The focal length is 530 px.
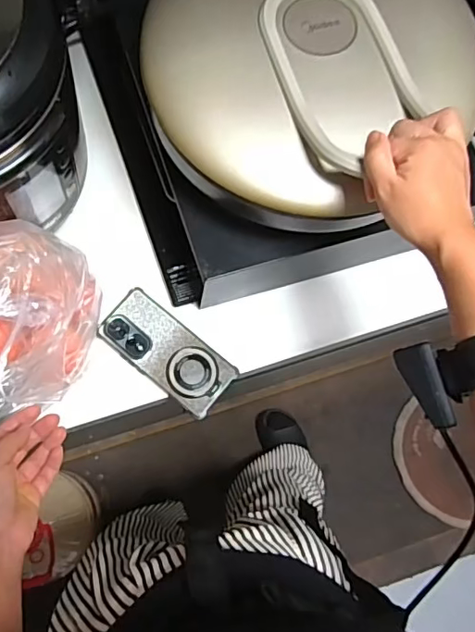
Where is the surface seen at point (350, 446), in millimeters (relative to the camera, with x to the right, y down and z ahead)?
(278, 348, 1399)

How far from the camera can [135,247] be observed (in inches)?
26.17

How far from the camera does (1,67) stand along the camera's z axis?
1.413 feet

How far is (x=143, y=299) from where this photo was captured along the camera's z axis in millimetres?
634

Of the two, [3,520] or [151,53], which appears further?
[151,53]

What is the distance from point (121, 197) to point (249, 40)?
9.58 inches

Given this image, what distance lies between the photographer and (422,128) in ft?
1.531

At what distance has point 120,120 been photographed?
2.316 feet

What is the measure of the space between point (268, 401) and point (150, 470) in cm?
35.9

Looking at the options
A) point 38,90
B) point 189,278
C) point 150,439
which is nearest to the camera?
point 38,90

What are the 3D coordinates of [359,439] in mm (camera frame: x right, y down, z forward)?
(300, 327, 1395)

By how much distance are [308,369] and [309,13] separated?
0.970 metres

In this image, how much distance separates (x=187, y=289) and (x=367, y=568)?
1060 mm

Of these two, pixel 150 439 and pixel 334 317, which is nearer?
pixel 334 317

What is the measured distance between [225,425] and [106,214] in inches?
31.40

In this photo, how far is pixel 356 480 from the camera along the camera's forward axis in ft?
4.573

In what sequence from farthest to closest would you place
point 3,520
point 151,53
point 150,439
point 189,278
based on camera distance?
point 150,439 → point 189,278 → point 151,53 → point 3,520

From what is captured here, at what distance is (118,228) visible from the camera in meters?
0.667

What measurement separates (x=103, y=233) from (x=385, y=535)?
1102mm

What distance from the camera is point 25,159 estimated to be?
48.1cm

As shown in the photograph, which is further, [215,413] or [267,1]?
[215,413]

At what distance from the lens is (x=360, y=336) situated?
2.168 feet

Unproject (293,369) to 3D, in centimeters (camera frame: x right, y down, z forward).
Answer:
(13.0, 14.8, 139.5)
